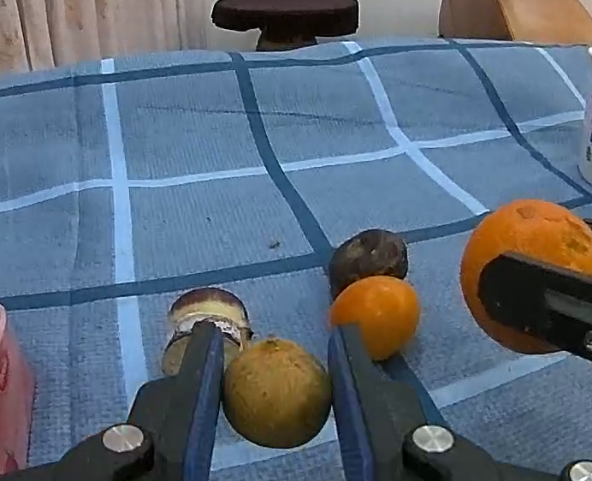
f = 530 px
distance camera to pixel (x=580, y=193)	34 cm
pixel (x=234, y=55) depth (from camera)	41 cm
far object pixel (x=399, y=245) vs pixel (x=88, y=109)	pixel (x=88, y=109)
